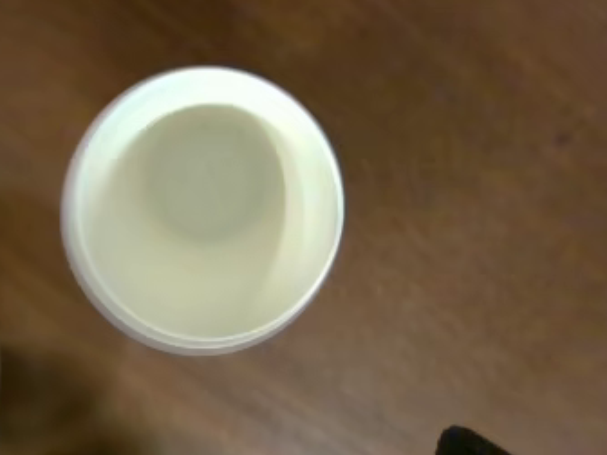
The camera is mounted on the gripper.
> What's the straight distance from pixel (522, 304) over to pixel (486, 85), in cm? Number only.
9.5
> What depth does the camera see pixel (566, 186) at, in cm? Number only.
26.7
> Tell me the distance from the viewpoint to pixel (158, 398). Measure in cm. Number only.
25.6
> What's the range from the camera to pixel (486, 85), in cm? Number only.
25.4
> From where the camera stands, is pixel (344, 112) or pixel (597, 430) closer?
pixel (344, 112)
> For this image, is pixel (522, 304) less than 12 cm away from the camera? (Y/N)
N
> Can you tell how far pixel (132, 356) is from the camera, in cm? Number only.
25.1
